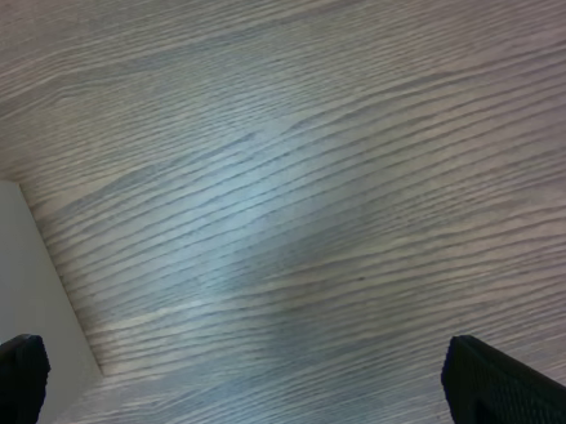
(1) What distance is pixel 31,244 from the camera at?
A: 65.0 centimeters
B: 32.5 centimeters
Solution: B
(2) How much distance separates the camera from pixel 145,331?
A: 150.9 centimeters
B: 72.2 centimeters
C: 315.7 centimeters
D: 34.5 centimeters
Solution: D
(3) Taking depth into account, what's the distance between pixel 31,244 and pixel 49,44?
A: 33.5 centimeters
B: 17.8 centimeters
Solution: B
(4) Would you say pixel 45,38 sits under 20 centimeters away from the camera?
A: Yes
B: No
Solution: B
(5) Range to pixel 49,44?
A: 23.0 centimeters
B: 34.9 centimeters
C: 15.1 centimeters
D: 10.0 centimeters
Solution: B
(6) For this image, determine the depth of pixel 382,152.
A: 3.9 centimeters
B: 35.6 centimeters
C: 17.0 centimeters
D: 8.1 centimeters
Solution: B
